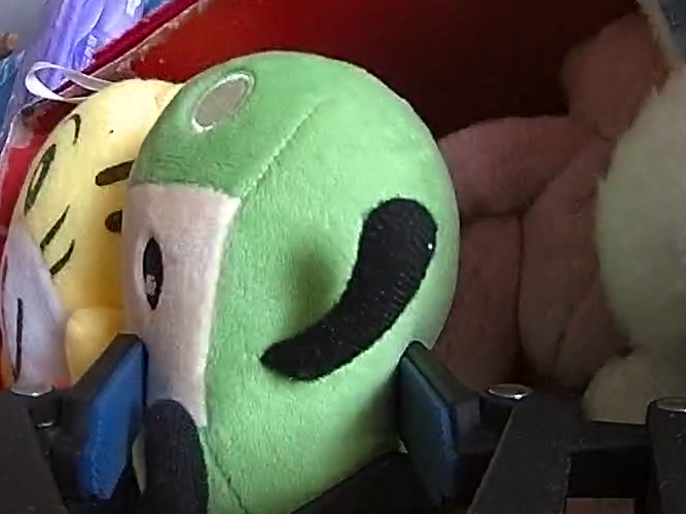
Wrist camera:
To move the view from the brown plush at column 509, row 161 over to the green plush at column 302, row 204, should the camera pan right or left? left
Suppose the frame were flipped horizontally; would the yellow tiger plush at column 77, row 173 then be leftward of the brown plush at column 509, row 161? no
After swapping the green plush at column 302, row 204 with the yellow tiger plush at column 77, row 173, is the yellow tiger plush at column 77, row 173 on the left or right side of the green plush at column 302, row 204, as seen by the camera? right
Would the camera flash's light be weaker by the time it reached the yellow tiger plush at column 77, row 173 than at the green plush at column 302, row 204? yes
